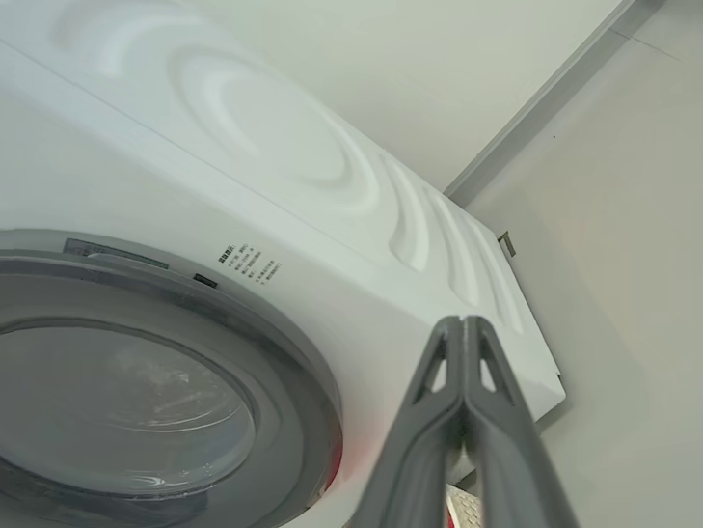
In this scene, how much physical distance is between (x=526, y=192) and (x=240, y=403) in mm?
687

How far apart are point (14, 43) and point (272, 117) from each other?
0.854 feet

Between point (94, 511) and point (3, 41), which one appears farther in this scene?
point (94, 511)

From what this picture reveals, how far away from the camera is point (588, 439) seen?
0.522m

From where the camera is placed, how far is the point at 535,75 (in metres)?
0.939

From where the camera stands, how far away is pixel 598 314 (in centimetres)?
61.7

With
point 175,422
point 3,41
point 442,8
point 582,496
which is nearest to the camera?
point 3,41

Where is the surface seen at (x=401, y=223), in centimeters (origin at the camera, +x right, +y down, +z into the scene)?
(6.7, -5.5, 64.7)

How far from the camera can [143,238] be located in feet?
1.442

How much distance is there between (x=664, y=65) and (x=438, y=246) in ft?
1.781

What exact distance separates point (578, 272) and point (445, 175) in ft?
1.427

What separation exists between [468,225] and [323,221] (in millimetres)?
410

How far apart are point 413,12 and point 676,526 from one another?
89.5cm

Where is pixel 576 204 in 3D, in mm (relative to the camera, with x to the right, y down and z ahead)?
(390, -109, 791)

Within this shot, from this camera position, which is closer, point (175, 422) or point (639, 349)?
point (639, 349)

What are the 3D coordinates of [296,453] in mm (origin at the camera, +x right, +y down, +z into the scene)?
(-63, 213, 535)

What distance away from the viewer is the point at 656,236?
23.55 inches

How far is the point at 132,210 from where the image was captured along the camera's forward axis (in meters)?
0.428

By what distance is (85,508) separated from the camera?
63.5 centimetres

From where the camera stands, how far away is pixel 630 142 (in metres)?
0.752

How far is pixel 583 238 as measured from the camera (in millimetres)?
729

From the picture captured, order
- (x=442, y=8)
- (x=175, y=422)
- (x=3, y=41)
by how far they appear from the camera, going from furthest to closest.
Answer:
(x=442, y=8) → (x=175, y=422) → (x=3, y=41)

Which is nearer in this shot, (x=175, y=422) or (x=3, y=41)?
(x=3, y=41)
